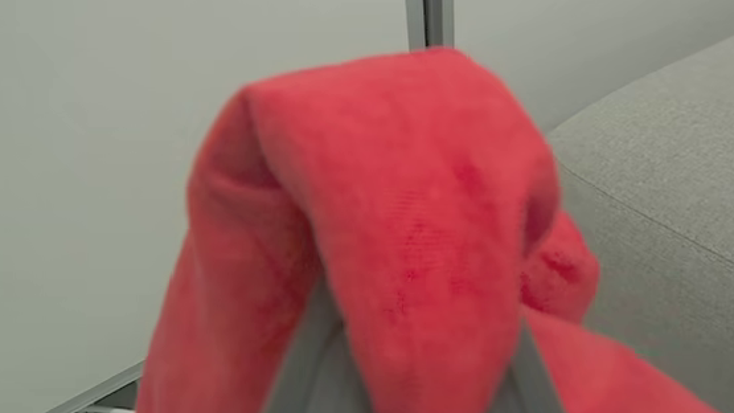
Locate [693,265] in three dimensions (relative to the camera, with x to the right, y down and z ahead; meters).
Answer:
(0.223, 0.041, 0.430)

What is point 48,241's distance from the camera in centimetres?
63.6

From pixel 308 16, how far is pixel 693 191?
1.367 feet

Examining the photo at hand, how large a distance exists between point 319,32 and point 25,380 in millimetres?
460

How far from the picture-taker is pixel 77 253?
2.157 ft

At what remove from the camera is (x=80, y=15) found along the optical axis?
1.823 feet

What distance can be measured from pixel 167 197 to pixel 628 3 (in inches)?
29.13

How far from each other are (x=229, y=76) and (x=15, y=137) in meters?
0.195

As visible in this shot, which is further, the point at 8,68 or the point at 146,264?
the point at 146,264

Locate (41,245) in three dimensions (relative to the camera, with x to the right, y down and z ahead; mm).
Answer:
(-301, 35, 634)

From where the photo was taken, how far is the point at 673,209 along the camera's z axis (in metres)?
0.453

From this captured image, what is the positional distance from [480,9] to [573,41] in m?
0.205

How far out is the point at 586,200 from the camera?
0.505 meters

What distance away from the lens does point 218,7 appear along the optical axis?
0.618 meters

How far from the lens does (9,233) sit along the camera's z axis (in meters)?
0.613

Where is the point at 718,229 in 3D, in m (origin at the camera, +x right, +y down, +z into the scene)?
(0.242, 0.017, 0.429)

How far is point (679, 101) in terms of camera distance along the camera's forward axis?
1.797 feet

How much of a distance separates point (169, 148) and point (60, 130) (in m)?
0.102

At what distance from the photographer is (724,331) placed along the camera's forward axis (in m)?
0.411
